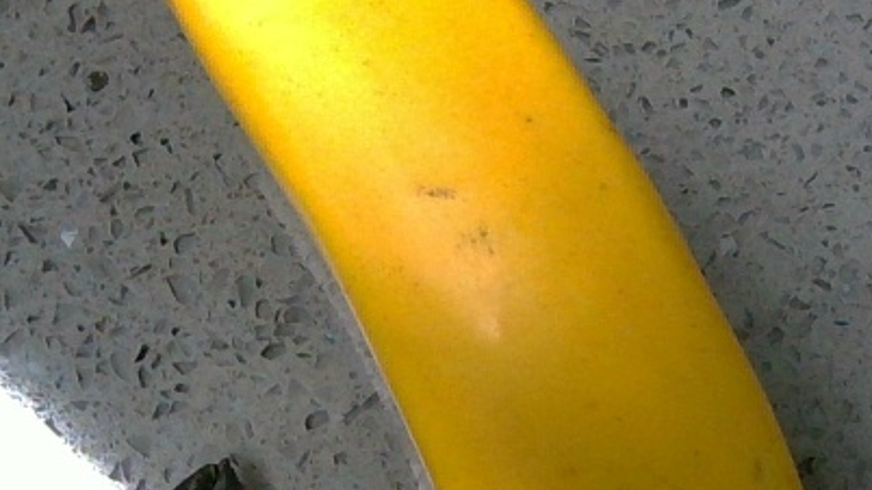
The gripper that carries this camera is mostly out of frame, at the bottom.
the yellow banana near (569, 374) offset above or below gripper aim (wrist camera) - up 2.3cm
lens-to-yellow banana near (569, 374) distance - 7.9cm
